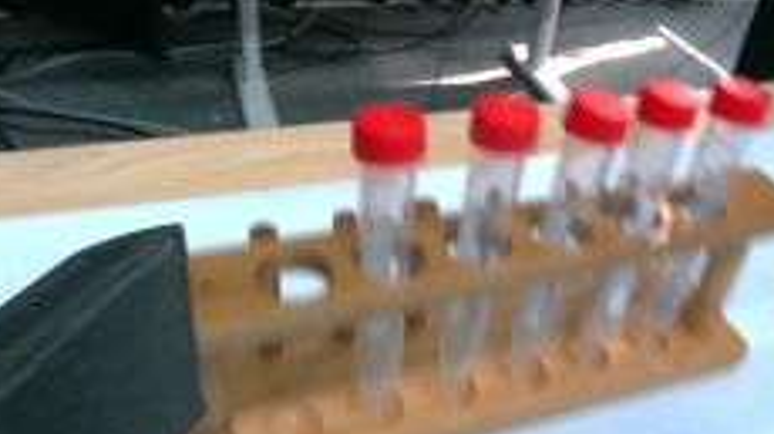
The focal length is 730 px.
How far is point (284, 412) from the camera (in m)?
0.261
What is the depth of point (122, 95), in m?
1.627
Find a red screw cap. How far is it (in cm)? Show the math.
Position in the image: (503, 112)
Edge pixels: (472, 122), (536, 122)
Span in pixels = 536 − 472 = 64 px
Physical span ≈ 1.8 cm
Depth = focal length × physical span / span in pixels = 730 × 1.8 / 64 = 20.5 cm
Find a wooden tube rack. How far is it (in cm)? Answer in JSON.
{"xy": [291, 432], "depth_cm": 25.4}
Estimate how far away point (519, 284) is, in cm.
23.4
